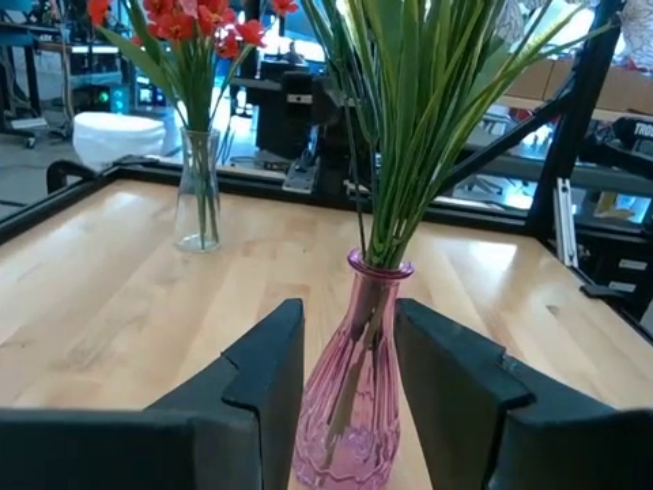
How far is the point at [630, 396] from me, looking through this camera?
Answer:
approx. 40.3 cm
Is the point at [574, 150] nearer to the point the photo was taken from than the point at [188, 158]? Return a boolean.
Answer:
false
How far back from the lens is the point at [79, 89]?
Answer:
approx. 395.9 cm
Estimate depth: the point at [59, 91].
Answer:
approx. 419.3 cm
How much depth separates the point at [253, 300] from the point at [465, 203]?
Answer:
approx. 39.4 cm
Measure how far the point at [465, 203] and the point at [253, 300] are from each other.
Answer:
approx. 53.9 cm
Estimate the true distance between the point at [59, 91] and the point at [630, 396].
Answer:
approx. 503.9 cm
